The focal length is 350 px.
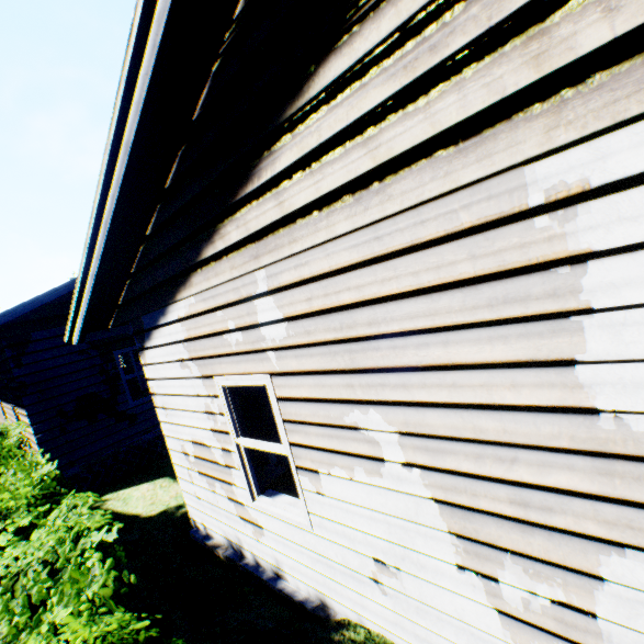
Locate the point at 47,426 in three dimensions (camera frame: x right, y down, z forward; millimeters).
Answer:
(-6518, 2484, 8216)

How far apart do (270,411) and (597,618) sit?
5.46 m

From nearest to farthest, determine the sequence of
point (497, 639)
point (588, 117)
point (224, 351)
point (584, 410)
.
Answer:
point (588, 117), point (584, 410), point (497, 639), point (224, 351)

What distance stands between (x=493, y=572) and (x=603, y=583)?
0.59m

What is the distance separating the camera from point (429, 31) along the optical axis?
5.71 ft

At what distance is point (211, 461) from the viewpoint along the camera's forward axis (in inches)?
179

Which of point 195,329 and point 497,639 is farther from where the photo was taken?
point 195,329

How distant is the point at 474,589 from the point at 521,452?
114 centimetres

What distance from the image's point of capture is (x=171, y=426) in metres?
5.17

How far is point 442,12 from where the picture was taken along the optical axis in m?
1.69

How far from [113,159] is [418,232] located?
276 centimetres

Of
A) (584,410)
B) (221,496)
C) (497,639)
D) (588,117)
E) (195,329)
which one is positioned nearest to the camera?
(588,117)

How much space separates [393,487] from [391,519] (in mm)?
300

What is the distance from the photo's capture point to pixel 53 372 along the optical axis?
8.43m

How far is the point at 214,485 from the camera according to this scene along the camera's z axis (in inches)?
183

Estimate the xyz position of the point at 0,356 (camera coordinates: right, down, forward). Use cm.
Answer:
(-828, 89, 892)

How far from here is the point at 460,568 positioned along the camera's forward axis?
2.34 m

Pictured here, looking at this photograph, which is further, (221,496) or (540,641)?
(221,496)

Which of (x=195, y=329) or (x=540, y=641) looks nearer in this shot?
(x=540, y=641)

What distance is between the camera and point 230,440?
4053mm

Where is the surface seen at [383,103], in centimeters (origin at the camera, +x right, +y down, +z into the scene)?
(34, -121, 197)

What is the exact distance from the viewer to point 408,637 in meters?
2.83

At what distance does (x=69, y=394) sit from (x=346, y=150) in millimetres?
9504
